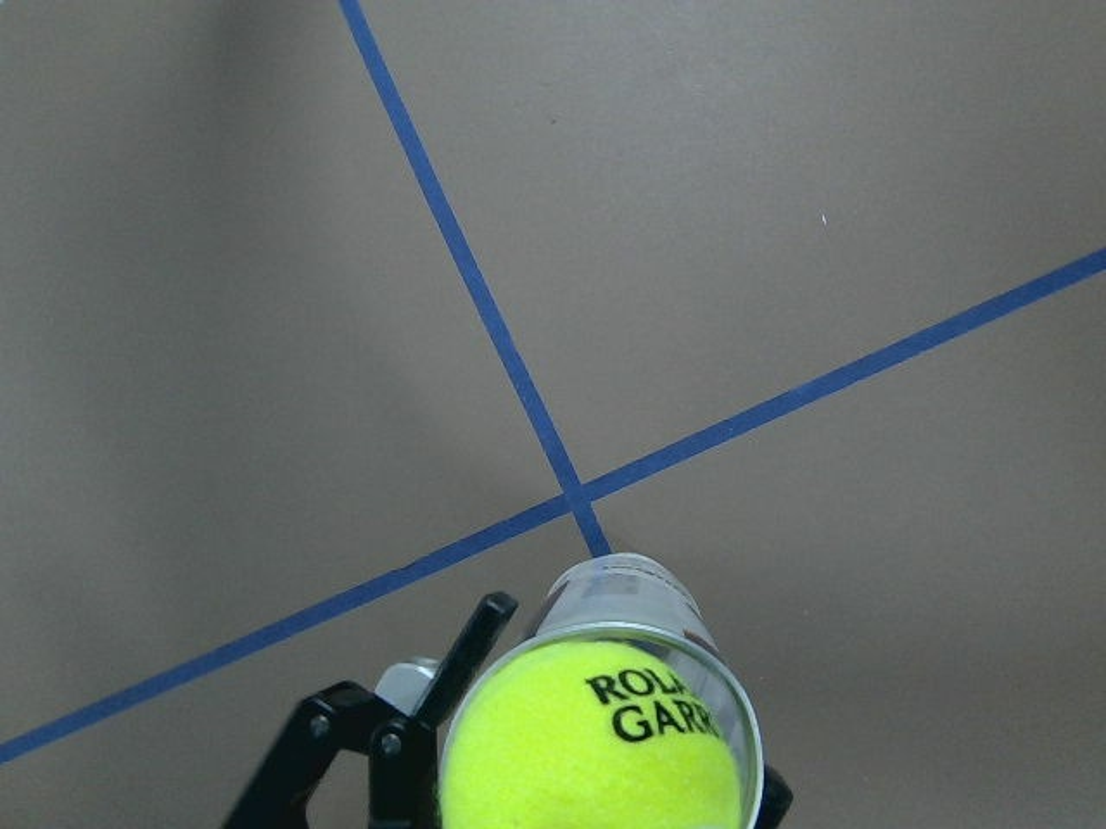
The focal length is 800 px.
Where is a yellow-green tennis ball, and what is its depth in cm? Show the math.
Location: (581, 734)
Opposite edges: (451, 734), (719, 734)
Size in the image = 719 − 451 = 268 px
True size ≈ 5.5 cm
Distance from the camera = focal length × true size / size in the image = 800 × 5.5 / 268 = 16.4 cm
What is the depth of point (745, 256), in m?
0.408
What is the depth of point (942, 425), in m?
0.391
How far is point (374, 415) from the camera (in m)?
0.423
